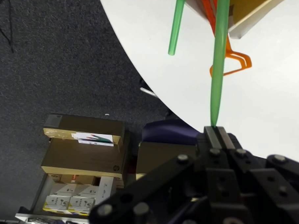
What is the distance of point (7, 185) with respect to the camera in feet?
12.022

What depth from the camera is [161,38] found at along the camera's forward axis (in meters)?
0.356

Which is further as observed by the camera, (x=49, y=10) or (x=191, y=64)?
(x=49, y=10)

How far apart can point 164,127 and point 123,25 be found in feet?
2.248

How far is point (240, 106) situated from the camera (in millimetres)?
463

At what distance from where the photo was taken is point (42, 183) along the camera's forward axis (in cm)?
213.3

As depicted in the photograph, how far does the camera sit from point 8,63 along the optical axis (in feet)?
4.919

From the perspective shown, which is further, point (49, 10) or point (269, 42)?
point (49, 10)

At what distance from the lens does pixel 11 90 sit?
5.632 feet

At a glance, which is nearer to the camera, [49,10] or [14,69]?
[49,10]

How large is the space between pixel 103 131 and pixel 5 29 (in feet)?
2.953

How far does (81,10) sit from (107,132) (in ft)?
3.146

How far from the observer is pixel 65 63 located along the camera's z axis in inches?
56.70

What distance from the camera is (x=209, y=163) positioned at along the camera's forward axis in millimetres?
111

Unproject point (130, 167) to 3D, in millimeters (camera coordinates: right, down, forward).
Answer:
(-169, 504, 2076)

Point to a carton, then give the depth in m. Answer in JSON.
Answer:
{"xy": [85, 158], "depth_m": 1.842}

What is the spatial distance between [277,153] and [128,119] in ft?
4.500

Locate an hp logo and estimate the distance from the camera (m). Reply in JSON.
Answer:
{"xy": [115, 169], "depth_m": 1.796}

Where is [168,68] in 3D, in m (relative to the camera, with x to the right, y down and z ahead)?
(0.036, -0.078, 0.404)

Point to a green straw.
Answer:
[219, 66]
